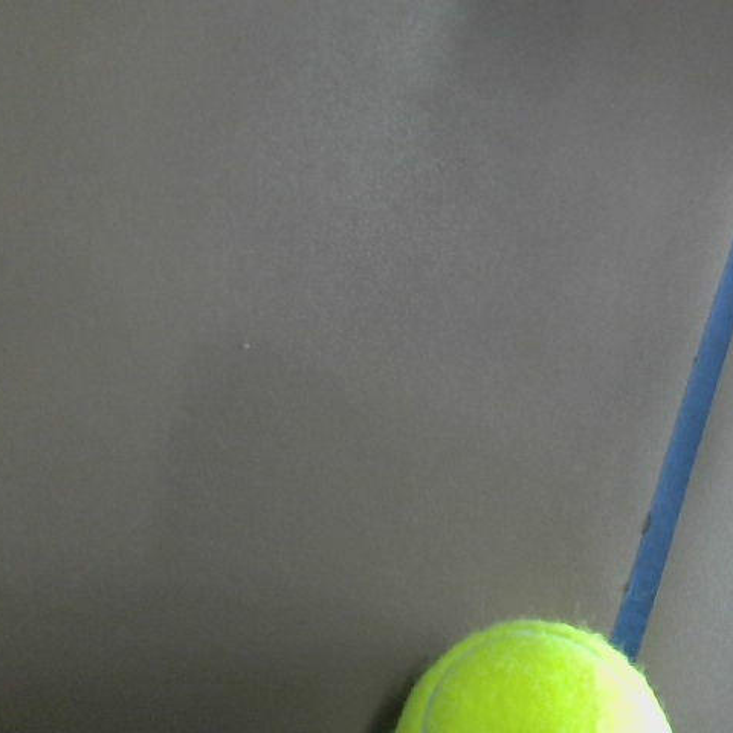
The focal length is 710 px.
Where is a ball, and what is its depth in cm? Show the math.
Position in the image: (526, 675)
Opposite edges: (423, 676), (642, 676)
Apparent size = 642 - 423 = 219 px
Actual size ≈ 5.0 cm
Distance from the camera = focal length × actual size / apparent size = 710 × 5.0 / 219 = 16.2 cm
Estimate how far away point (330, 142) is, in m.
0.208
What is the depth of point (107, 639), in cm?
17.9
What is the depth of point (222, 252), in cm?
19.7
